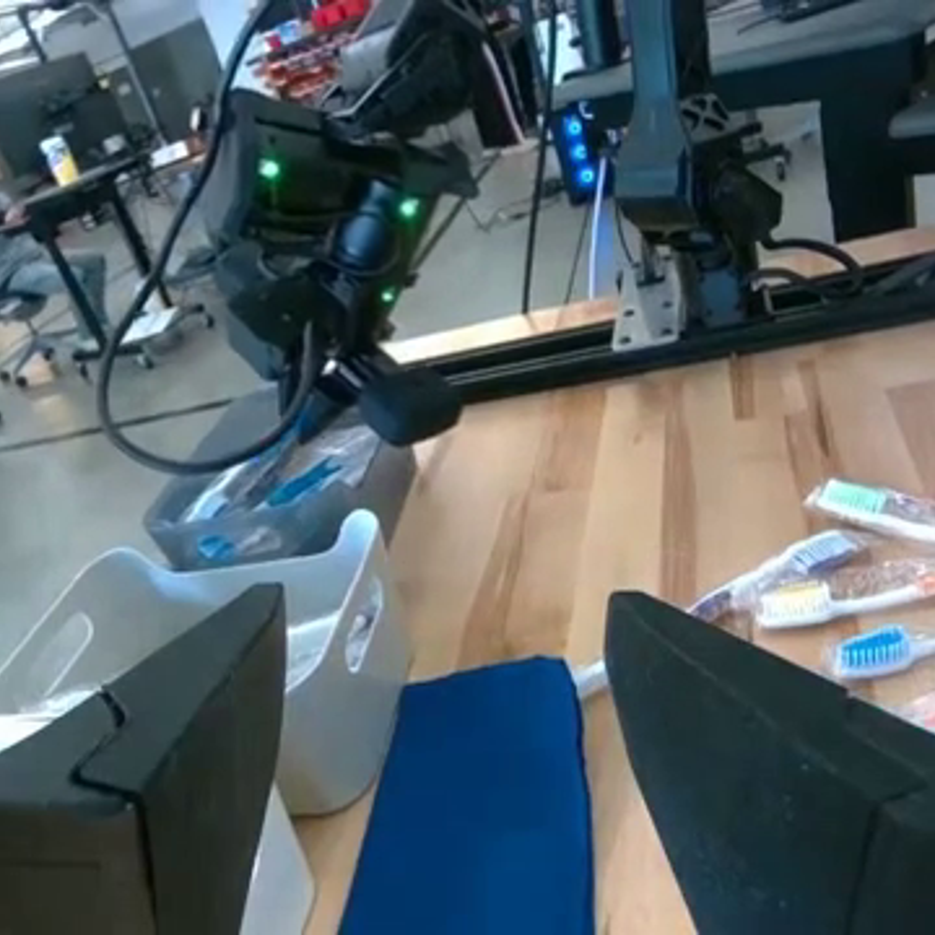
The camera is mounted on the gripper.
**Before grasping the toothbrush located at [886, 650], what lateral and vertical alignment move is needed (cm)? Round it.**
right: 20, then down: 13

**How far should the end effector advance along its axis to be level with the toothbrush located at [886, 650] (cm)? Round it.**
20

